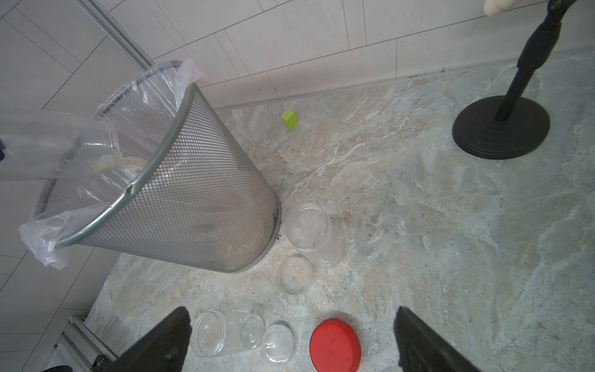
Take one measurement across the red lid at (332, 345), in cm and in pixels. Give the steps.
True size ≈ 7.1 cm
Opposite edges: (310, 345), (360, 345)
Apparent size = 360 - 310 = 50 px
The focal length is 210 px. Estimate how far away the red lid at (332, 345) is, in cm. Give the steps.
Distance from the camera = focal length * true size / apparent size = 210 * 7.1 / 50 = 29.8 cm
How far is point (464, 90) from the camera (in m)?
0.401
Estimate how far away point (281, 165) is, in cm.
51.9
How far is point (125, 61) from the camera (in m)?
0.666
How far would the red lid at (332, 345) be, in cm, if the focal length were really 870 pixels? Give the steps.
Distance from the camera = focal length * true size / apparent size = 870 * 7.1 / 50 = 123.5 cm
